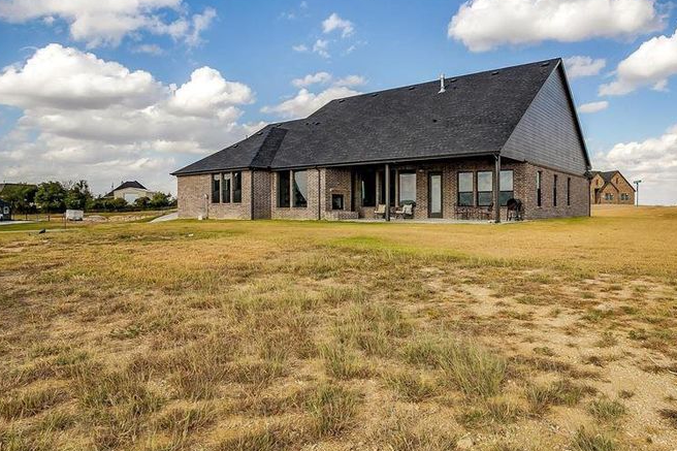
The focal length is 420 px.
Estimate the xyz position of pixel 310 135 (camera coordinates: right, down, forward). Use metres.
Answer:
(-1.72, -5.81, 27.37)

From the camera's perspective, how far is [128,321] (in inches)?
189

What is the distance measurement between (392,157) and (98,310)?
1731 cm

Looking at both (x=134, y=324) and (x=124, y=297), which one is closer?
(x=134, y=324)

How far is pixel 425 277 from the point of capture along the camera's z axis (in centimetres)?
679

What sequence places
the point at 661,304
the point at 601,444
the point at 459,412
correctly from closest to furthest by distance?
1. the point at 601,444
2. the point at 459,412
3. the point at 661,304

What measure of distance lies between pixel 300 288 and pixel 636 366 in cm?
419

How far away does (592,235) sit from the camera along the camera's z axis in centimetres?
1288

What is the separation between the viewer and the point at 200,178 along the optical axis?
29580 millimetres

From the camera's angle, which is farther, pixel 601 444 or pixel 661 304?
pixel 661 304

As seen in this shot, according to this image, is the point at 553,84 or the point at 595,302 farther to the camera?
the point at 553,84

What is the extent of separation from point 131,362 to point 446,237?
10.3m

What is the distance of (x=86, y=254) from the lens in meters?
10.6

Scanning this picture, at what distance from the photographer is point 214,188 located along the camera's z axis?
2875 cm

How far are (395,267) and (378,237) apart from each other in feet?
17.1

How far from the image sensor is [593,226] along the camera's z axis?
17155 millimetres

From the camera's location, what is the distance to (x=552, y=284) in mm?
5899

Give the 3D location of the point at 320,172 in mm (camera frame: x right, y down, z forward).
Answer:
(-924, -3007, 24066)

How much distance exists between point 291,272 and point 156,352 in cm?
370

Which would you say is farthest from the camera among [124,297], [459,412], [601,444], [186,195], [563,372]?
[186,195]

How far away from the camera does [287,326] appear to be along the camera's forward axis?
14.3 feet

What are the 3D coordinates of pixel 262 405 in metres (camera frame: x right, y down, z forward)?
(-0.46, 1.12, 2.75)

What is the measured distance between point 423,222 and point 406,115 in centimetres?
713
